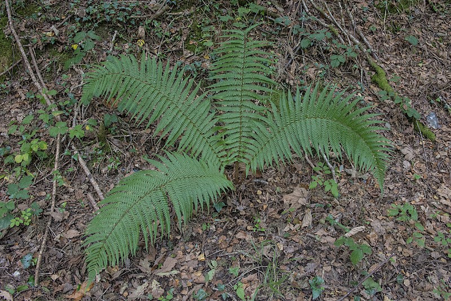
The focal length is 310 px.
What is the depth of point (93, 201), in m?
2.770
